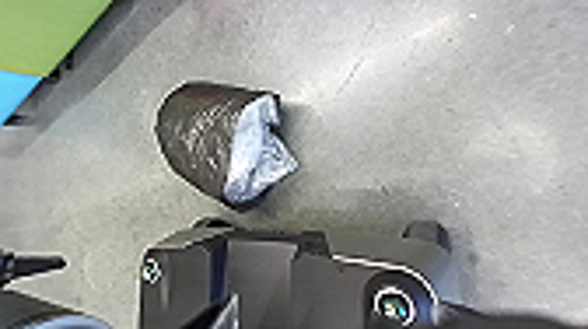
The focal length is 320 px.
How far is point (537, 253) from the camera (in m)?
0.59
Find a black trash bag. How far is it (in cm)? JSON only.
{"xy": [225, 152], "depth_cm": 72.3}
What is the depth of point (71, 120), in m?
1.44
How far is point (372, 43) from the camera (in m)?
0.74
